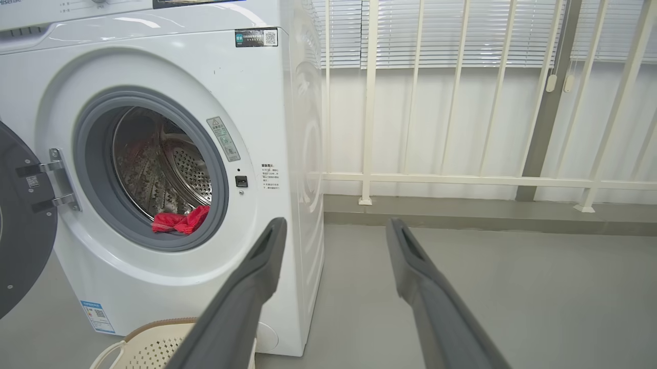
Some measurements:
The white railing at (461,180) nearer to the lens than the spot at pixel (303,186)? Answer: Nope.
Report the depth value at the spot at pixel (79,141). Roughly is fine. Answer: 47 cm.
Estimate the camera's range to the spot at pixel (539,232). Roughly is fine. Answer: 113 cm.
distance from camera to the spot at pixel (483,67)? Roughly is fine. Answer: 114 cm.
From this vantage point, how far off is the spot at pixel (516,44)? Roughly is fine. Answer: 109 cm.
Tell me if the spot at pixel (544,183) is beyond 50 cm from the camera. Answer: Yep.
